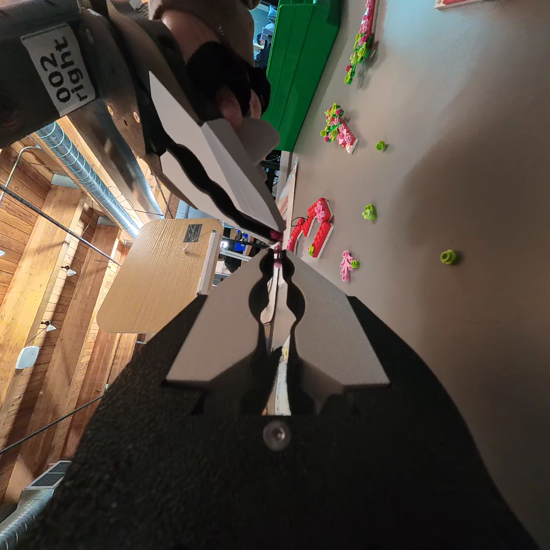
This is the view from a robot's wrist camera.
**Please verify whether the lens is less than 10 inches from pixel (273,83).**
Nope

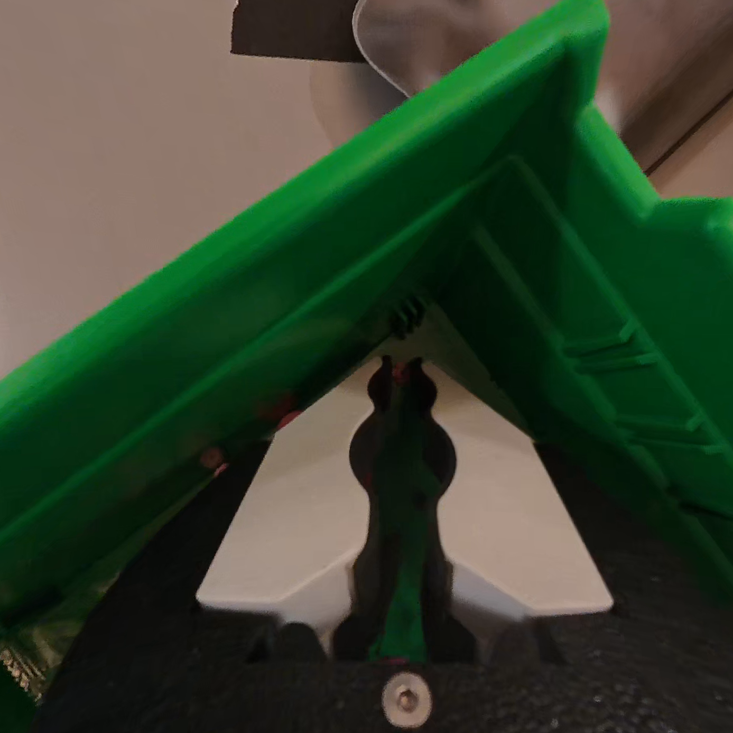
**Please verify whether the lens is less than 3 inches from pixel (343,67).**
Nope

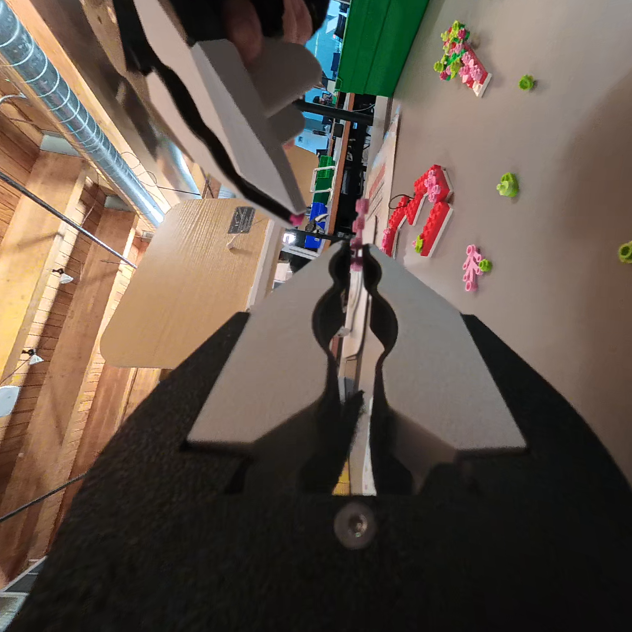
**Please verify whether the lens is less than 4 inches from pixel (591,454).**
Yep

